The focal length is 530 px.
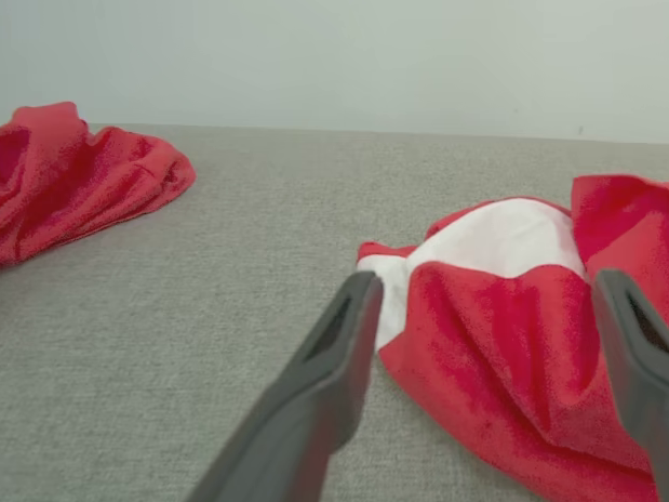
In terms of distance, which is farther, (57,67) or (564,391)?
(57,67)

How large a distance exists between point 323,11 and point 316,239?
1.332ft

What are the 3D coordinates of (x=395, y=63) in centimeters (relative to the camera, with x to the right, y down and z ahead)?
(6.8, -21.8, 61.6)

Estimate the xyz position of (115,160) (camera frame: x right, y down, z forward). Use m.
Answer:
(-0.109, -0.047, 0.307)

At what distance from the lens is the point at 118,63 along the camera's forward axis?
660 mm

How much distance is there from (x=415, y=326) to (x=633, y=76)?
58.5 centimetres

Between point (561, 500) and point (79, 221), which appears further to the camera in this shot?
point (79, 221)

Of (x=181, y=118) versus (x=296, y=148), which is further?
(x=181, y=118)

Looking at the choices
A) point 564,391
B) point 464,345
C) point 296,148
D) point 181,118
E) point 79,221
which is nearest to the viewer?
point 564,391

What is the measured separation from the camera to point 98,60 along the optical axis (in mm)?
661

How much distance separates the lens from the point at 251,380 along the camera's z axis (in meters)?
0.211

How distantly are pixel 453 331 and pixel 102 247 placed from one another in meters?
0.185

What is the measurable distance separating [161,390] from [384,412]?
7.9cm

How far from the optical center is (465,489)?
0.169m

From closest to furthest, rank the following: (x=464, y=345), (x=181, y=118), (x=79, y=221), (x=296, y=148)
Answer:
(x=464, y=345) → (x=79, y=221) → (x=296, y=148) → (x=181, y=118)

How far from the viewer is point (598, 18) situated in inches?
21.83

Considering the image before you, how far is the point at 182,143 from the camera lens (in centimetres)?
39.4

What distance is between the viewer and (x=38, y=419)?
210mm

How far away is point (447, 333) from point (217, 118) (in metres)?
0.572

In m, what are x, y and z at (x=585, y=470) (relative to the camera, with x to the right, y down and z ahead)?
(0.073, 0.065, 0.151)

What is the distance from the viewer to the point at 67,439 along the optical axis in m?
0.202

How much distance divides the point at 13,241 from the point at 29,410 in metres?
0.089

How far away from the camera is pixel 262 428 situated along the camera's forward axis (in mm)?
74
